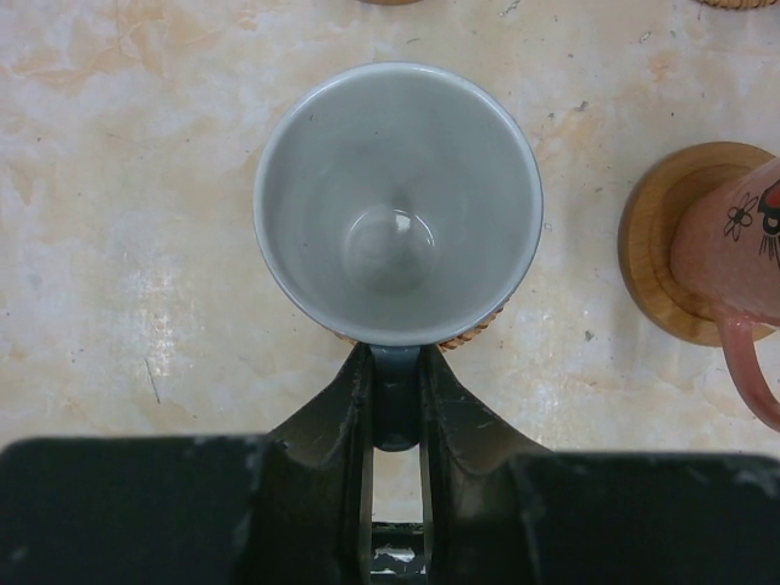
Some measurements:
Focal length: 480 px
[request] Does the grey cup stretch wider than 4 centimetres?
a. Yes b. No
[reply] a. Yes
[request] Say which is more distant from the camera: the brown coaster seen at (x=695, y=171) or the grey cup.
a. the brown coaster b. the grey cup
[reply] a. the brown coaster
